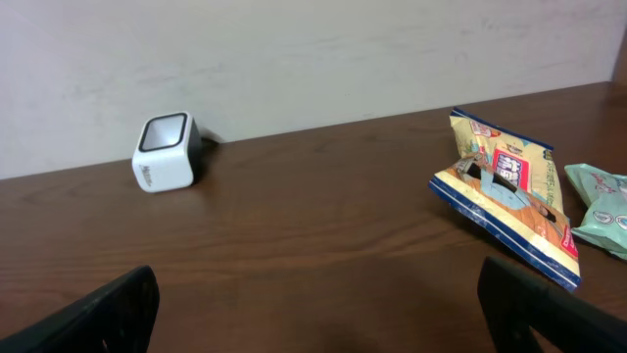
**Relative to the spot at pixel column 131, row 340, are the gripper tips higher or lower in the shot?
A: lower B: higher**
B

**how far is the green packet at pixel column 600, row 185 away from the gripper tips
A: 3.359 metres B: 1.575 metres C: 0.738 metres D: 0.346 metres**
D

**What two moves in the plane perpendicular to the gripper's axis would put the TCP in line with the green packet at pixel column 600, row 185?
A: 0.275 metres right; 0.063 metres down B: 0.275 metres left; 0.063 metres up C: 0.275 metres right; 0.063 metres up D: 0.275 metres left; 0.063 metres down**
A

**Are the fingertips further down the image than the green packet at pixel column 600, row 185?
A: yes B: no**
A

